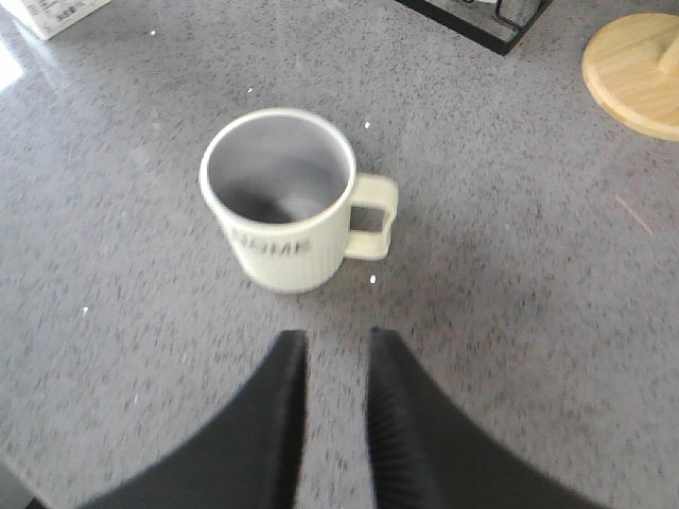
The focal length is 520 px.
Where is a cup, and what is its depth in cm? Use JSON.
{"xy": [281, 185], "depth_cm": 35.4}
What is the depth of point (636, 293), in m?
0.352
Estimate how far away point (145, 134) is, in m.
0.404
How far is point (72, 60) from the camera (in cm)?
42.9
